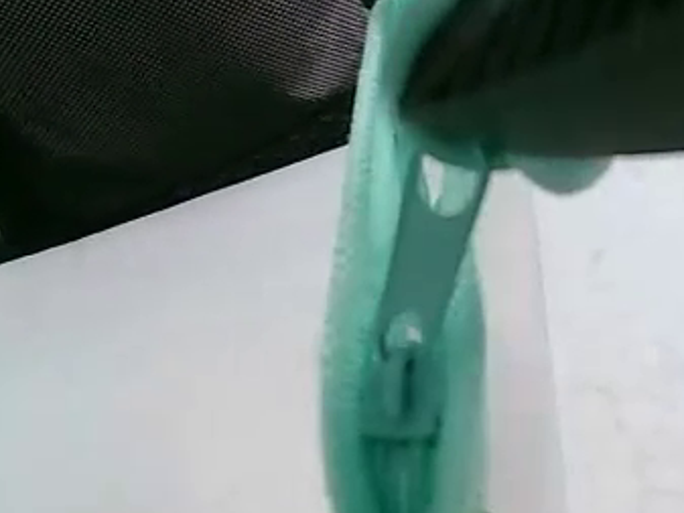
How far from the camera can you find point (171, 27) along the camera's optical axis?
682 mm

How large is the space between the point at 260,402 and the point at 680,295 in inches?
7.13

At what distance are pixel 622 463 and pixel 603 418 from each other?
22 millimetres

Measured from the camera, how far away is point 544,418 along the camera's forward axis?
340mm

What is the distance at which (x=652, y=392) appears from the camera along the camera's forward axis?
332 mm

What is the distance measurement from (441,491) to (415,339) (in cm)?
1.9

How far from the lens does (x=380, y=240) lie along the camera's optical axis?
0.366ft

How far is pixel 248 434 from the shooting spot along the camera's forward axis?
1.238 ft

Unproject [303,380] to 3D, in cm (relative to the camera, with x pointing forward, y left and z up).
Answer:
(39.1, 1.7, -5.3)

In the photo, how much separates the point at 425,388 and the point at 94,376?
1.145 ft

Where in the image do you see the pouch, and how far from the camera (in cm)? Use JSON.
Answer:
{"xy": [417, 469], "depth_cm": 11.0}

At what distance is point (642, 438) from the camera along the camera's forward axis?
12.52 inches

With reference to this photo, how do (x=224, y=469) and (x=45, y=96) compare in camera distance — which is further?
(x=45, y=96)

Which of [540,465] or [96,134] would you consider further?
[96,134]

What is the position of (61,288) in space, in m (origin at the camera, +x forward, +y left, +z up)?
(0.494, 0.142, -0.018)

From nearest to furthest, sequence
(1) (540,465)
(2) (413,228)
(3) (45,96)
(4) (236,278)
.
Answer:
(2) (413,228), (1) (540,465), (4) (236,278), (3) (45,96)

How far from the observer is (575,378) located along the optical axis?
0.349 m

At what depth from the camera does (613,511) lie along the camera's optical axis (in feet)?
0.982
